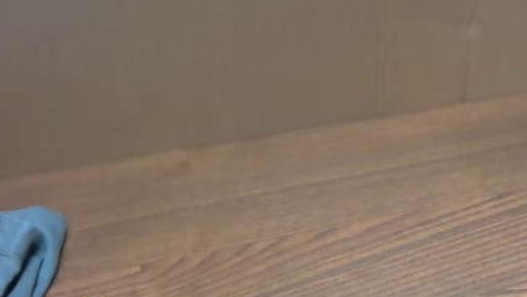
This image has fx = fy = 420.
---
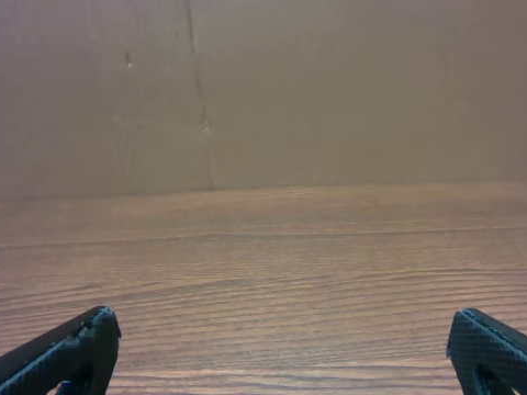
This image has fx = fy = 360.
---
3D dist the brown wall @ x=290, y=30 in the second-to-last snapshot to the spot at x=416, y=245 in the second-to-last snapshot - 33.1 cm
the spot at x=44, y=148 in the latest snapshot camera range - 62.0 cm
